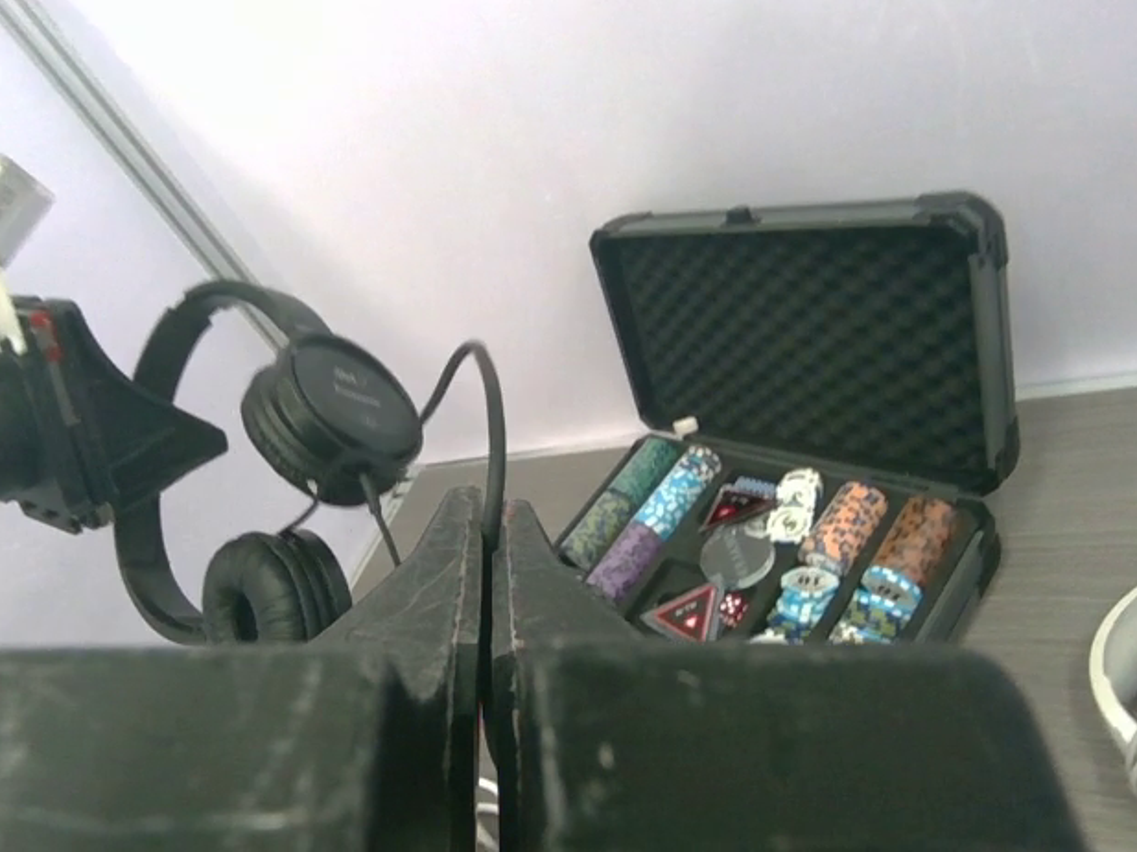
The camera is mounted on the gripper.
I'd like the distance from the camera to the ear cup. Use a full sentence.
The ear cup is at a depth of 29.9 cm.

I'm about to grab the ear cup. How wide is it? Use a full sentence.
A grasp on the ear cup requires a jaw opening of about 6.8 cm.

